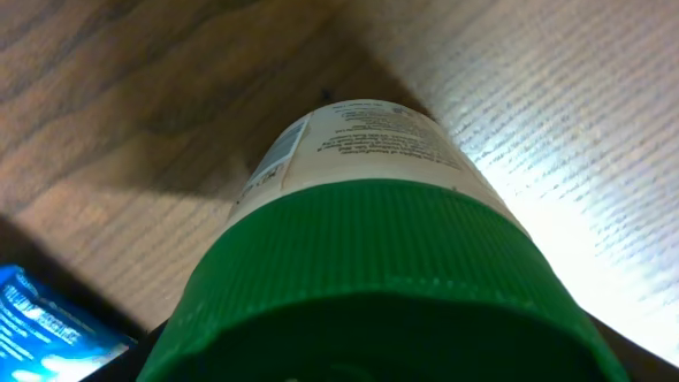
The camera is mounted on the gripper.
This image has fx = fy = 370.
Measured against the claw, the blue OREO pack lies left.
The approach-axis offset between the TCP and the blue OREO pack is 1 cm.
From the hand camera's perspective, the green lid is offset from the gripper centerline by 4 cm up.
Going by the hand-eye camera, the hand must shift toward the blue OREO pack down.
